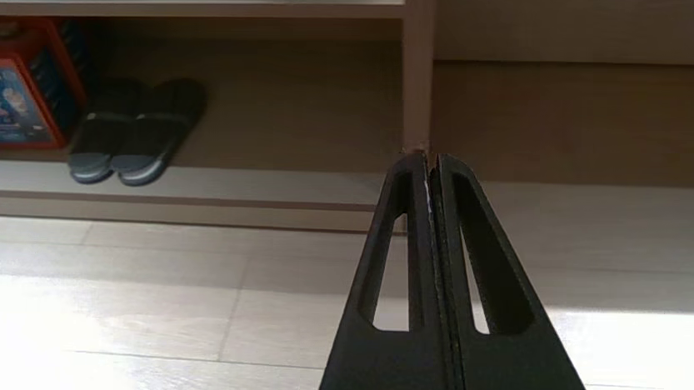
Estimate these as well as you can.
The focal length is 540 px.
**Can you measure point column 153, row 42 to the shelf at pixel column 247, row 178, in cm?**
51.7 centimeters

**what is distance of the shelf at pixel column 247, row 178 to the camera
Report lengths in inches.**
37.8 inches

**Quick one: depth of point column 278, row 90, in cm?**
112.1 centimeters

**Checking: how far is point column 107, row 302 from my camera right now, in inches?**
35.4 inches

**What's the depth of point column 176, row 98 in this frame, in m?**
1.079 meters

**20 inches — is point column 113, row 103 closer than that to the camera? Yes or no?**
no

